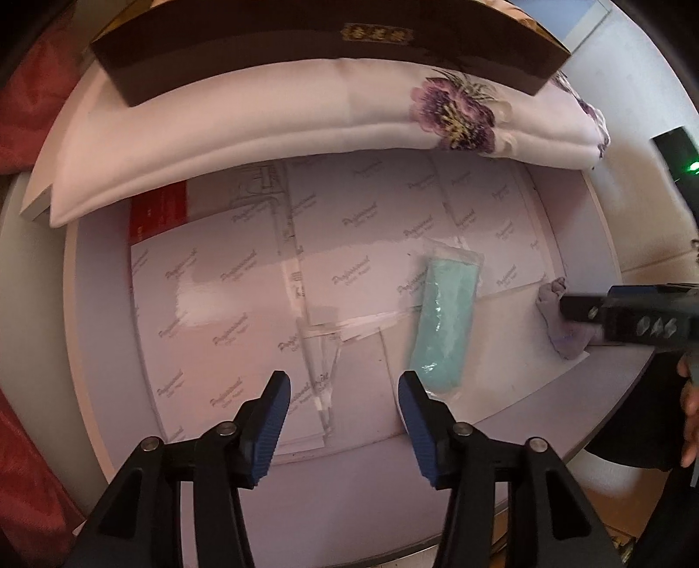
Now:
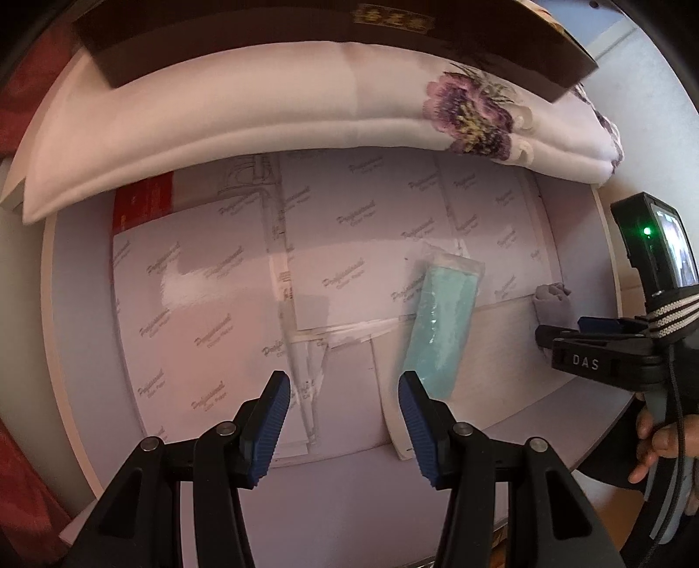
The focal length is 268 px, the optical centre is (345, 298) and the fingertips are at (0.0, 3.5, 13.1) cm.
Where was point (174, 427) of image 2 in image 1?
[193, 425]
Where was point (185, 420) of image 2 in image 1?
[204, 417]
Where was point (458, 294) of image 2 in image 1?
[459, 282]
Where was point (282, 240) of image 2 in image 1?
[293, 242]
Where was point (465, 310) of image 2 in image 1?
[467, 297]
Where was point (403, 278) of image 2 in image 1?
[407, 272]
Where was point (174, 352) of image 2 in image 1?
[193, 352]
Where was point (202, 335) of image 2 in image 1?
[220, 334]
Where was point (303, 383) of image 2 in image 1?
[317, 376]
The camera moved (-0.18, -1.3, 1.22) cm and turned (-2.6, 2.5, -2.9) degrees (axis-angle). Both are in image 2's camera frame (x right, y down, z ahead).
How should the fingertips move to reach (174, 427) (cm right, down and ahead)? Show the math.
Match in image 1: (193, 425)
Lens distortion: too large to triangulate
Depth by eye ≈ 16.3 cm
Right of the camera ≈ -13.6 cm
Down from the camera ≈ 10.2 cm
Offset = (right, down, depth) - fingertips = (-13.6, 10.2, 16.3) - (0.0, 3.5, 13.1) = (-13.6, 6.7, 3.2) cm
Would the fingertips close on that exact spot? no
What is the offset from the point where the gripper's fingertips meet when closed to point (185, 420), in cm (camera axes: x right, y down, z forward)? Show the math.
Match in image 1: (204, 417)
Lens distortion: too large to triangulate
Depth by eye ≈ 16.6 cm
Right of the camera ≈ -12.5 cm
Down from the camera ≈ 9.5 cm
Offset = (right, down, depth) - fingertips = (-12.5, 9.5, 16.6) - (0.0, 3.5, 13.1) = (-12.5, 6.0, 3.5) cm
Would the fingertips close on that exact spot? no
